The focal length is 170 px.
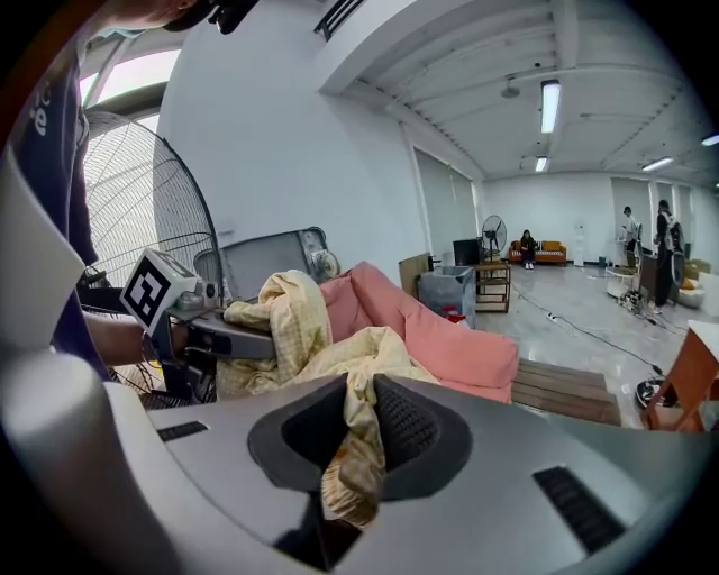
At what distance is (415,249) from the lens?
6.283 ft

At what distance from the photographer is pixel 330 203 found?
1.166m

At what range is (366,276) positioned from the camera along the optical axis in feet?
2.518

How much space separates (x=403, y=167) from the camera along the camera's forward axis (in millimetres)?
1718

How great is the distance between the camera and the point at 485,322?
2.025 m

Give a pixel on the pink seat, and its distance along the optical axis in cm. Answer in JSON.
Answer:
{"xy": [433, 331], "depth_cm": 61.1}

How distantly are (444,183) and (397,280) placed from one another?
8.337ft

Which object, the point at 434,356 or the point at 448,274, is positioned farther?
the point at 448,274

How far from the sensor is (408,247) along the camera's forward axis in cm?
182.0

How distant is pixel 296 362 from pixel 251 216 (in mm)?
1015

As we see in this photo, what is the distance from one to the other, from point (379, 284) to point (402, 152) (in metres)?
1.924

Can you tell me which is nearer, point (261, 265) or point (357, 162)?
point (261, 265)

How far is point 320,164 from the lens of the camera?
1.082 m

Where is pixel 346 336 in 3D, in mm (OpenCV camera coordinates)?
(-61, 197, 657)

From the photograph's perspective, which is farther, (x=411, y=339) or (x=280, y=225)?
(x=280, y=225)

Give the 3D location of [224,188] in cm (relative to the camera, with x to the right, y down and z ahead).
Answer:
(-77.6, -55.7, 71.9)

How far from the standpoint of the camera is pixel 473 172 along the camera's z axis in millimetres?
3686

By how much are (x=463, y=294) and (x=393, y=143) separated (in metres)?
1.851
